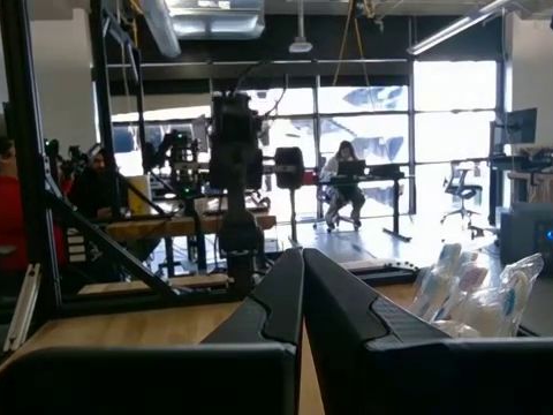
Q: Check whether the distance from the camera to the spot at pixel (444, 89) is below 3 m. Answer in JSON.
A: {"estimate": false}
Q: Check whether the distance from the camera to the spot at pixel (464, 151) is below 2.9 m. Answer in JSON.
A: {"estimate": false}
Q: Check whether the distance from the camera to the spot at pixel (446, 143) is below 3 m. Answer in JSON.
A: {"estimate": false}
Q: Check whether the distance from the camera to the spot at pixel (356, 35) is below 2 m. Answer in JSON.
A: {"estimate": false}
Q: Check whether the distance from the camera to the spot at pixel (340, 40) is below 7.2 m. Answer in JSON.
A: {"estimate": true}
Q: Check whether the distance from the camera to the spot at pixel (62, 128) is below 1.5 m. Answer in JSON.
A: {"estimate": false}
Q: How far into the scene is the spot at pixel (537, 54), counting from the camera (m)? Answer in JSON.
A: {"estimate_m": 4.28}
